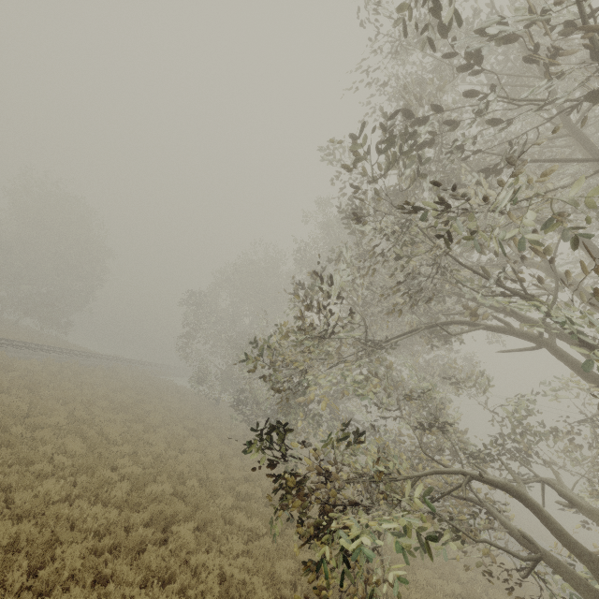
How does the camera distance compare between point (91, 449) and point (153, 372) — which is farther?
point (153, 372)

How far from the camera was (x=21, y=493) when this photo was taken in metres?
6.76

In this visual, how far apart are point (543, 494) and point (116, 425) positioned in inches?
632

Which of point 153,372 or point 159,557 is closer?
point 159,557

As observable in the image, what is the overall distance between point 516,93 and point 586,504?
9215 millimetres

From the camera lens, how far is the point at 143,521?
752cm

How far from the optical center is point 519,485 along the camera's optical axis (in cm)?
540

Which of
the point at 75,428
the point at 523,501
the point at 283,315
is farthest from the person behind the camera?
the point at 283,315

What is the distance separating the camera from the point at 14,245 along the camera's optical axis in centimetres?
3064

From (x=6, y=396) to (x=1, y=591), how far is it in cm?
960

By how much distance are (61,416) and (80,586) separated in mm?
9448

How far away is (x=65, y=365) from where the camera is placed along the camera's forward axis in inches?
878

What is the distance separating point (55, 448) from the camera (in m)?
9.45

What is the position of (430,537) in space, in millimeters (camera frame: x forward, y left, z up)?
(3486, -1531, -2773)

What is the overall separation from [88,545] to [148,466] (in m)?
5.12

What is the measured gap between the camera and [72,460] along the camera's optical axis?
9.31 m

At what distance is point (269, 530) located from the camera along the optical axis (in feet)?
29.3

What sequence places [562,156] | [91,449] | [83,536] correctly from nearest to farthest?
1. [83,536]
2. [562,156]
3. [91,449]

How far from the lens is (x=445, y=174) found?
256 inches

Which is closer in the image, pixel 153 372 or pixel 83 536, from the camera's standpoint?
pixel 83 536

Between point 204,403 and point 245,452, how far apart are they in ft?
85.0
